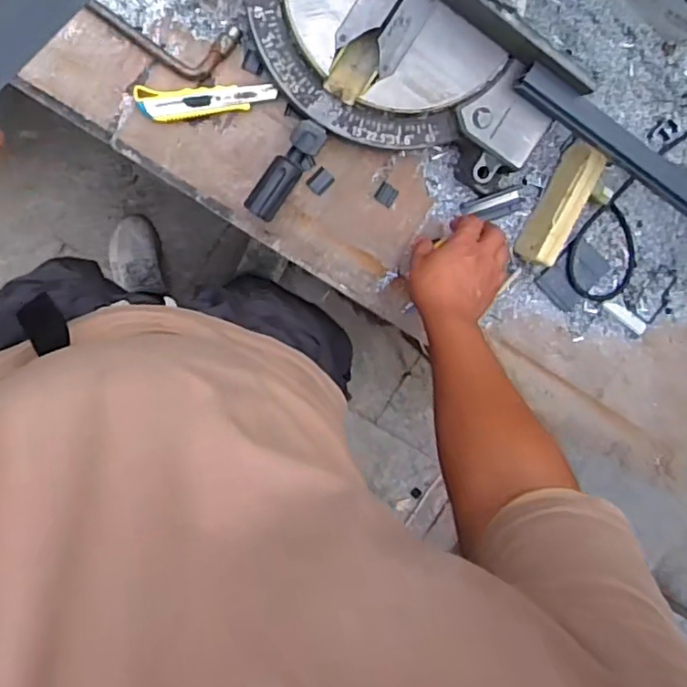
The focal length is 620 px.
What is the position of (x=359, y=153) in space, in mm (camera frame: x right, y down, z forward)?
(20, -246, 760)

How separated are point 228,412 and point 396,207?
495 millimetres

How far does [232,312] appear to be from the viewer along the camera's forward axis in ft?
2.284

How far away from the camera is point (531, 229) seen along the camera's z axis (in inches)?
32.35

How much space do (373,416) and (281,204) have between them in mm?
1035

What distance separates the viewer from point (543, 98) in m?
0.696

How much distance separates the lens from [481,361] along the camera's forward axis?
617 millimetres

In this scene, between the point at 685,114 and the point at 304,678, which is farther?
the point at 685,114

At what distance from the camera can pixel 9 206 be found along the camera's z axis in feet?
4.434

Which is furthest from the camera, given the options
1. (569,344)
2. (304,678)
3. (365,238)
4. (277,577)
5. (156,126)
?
(569,344)

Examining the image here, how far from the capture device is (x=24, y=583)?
25.7 centimetres

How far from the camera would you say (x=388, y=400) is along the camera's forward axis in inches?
65.46

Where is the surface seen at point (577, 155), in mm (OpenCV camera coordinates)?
(307, -251, 790)

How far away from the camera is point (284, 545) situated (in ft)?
1.036

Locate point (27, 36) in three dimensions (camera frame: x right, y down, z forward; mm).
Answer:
(-148, -144, 267)

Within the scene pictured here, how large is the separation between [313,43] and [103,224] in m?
0.900

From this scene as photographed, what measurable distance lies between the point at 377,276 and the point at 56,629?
0.627 meters

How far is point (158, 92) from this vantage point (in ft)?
2.275

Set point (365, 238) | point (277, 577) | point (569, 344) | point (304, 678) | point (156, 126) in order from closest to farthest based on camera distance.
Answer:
1. point (304, 678)
2. point (277, 577)
3. point (156, 126)
4. point (365, 238)
5. point (569, 344)

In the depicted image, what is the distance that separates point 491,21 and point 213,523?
584mm

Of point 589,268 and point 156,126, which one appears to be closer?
point 156,126

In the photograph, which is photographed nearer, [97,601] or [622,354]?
[97,601]

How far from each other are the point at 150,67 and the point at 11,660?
0.646m
